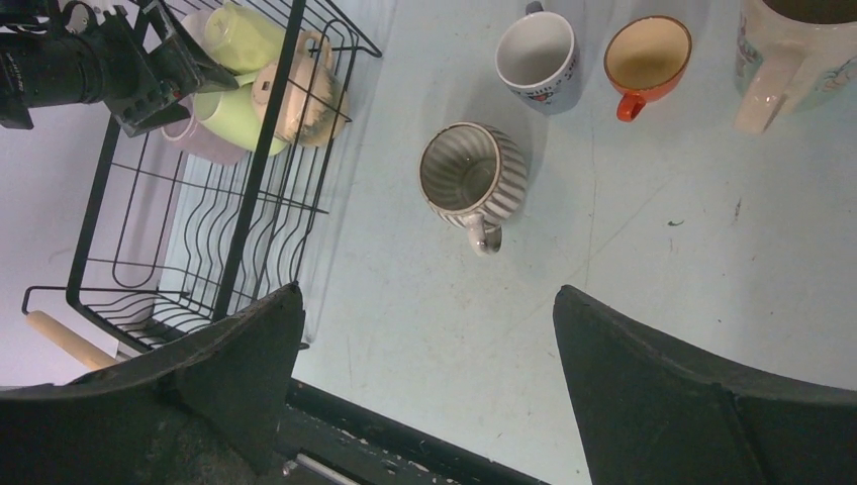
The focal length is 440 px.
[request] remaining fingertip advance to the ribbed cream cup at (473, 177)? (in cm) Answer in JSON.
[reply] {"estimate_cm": 26.9}
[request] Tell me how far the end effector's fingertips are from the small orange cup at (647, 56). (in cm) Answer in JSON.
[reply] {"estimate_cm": 34.3}
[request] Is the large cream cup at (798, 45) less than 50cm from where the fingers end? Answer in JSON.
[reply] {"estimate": true}
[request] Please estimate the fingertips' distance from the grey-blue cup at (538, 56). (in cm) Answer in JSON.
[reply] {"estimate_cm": 32.4}
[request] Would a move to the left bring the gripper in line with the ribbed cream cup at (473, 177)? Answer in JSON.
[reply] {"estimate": false}
